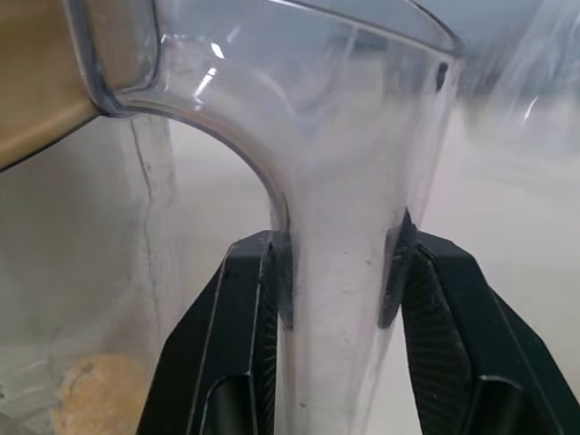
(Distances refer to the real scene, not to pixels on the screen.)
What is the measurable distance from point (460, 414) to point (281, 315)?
1.33 inches

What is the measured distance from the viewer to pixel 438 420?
7.0cm

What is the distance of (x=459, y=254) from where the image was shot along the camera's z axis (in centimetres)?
7.8

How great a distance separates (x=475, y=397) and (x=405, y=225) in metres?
0.03

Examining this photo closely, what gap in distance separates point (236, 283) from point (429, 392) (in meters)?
0.04

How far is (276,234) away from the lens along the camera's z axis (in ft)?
0.27

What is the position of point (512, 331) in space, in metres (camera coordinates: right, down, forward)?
(0.031, 0.016, 0.064)

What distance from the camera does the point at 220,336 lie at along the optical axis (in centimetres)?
6.5

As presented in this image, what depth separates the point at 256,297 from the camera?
0.07 metres

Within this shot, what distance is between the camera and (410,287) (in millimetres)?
84

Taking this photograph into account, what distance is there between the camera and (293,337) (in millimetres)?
85

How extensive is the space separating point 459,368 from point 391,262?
0.02 meters

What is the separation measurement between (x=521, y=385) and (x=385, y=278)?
0.99 inches

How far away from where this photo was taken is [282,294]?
0.08 m

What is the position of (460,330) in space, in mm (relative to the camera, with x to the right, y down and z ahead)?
(24, 16, 65)

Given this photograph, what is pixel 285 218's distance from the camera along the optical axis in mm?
81

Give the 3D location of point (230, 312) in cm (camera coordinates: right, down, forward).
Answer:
(-0.9, 1.4, 6.9)
